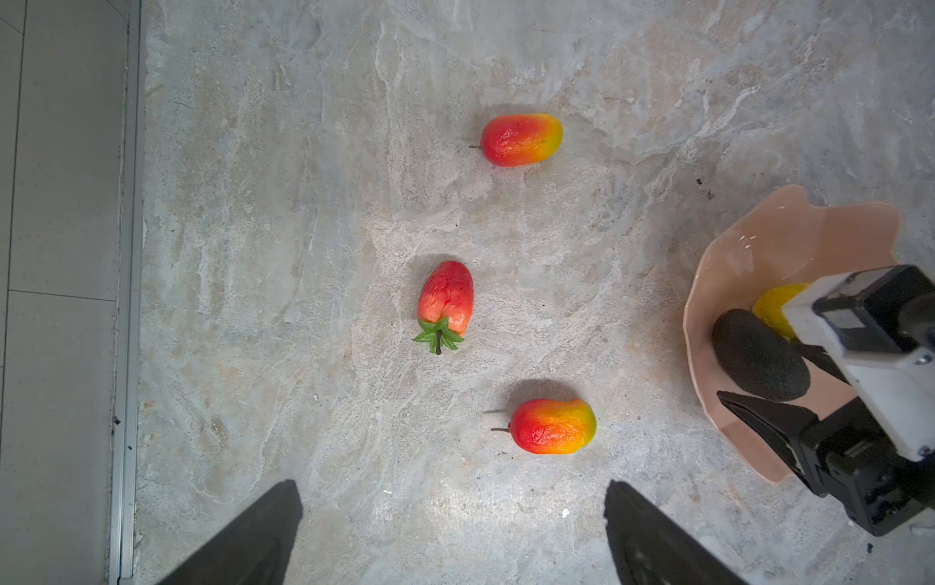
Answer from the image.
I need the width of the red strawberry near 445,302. ~4.9 centimetres
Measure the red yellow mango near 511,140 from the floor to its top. ~3.8 centimetres
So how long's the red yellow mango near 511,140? ~7.8 centimetres
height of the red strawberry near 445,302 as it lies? ~4.3 centimetres
